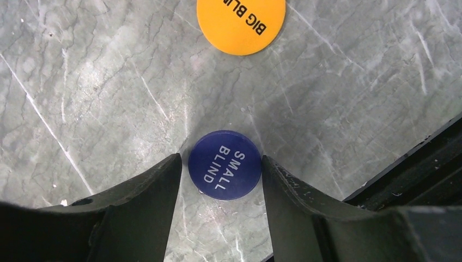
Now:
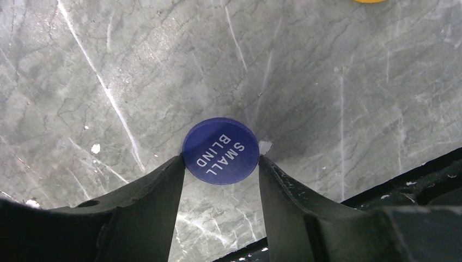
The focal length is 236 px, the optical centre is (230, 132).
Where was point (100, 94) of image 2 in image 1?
[62, 156]
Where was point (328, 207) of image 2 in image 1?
on the gripper
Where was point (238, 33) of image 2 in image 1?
[155, 93]
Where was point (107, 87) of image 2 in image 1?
[66, 150]
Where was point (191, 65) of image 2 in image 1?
[126, 124]
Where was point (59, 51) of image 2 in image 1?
[30, 128]
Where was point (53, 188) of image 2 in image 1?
hidden
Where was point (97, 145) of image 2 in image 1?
[64, 200]
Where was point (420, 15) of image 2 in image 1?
[296, 56]
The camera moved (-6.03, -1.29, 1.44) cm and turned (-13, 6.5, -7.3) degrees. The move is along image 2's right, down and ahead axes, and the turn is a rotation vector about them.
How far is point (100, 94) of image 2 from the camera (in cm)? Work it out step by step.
Same point in image 1: (62, 156)
Lens distortion: small
Without the rotation = (62, 156) rotated by (13, -6.5, 7.3) degrees = (17, 76)
Parallax in x = 17 - 100 = -83 px
Pixels from centre = 17 - 230 = -213 px
Depth = (focal length × move right - pixels from centre × move ahead) / parallax = (236 × (-6.03) - (-213) × 1.44) / (-83) = (-1423.08 - (-306.72)) / (-83) = -1116.36 / (-83) = 13.5 cm
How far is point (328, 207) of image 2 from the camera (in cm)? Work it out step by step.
Same point in image 1: it moves with the camera, so can't triangulate
Depth ≈ 7.0 cm
